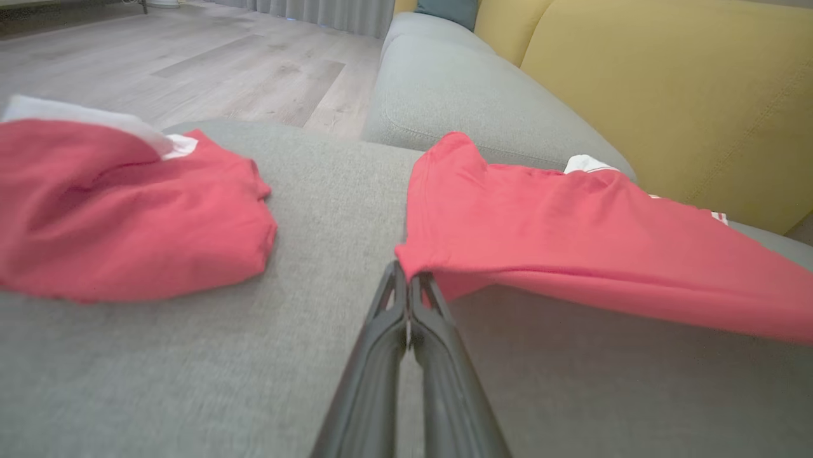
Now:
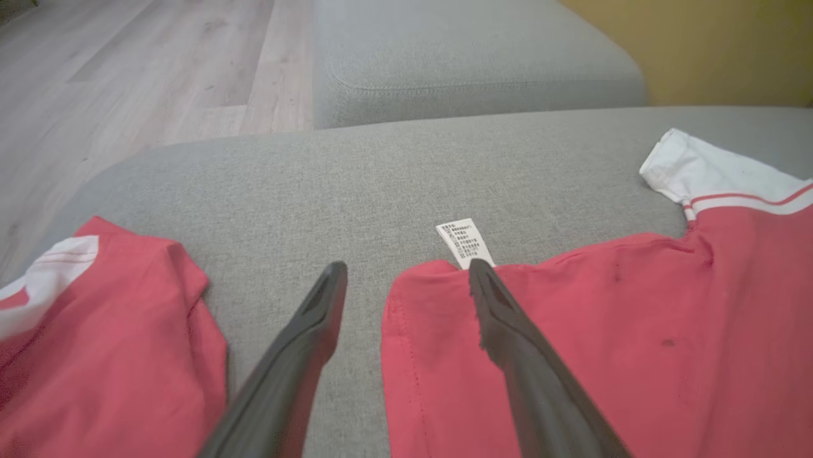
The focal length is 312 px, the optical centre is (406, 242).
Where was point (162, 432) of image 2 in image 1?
[236, 233]
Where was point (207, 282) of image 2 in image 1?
[269, 193]
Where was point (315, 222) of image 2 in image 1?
[357, 183]
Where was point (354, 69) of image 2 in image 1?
[404, 115]
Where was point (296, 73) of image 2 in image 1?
[347, 122]
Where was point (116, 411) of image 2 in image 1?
[210, 209]
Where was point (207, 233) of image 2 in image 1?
[274, 168]
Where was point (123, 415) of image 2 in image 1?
[213, 213]
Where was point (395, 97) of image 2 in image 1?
[431, 141]
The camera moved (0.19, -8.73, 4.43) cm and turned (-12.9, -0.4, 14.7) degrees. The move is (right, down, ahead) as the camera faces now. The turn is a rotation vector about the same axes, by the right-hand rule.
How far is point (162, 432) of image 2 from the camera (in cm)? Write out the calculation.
Same point in image 1: (236, 233)
Lens distortion: too large to triangulate
Depth ≈ 11.0 cm
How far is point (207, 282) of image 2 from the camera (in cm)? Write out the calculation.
Same point in image 1: (269, 193)
Lens distortion: small
Without the rotation = (269, 193) rotated by (12.9, 0.4, -14.7) degrees = (247, 157)
Parallax in y = 157 - 282 = -125 px
Pixels from centre = 157 - 242 = -85 px
Depth = (focal length * move down - pixels from centre * move ahead) / parallax = (312 * (-8.73) - (-85) * 4.43) / (-125) = (-2723.76 - (-376.55)) / (-125) = -2347.21 / (-125) = 18.8 cm
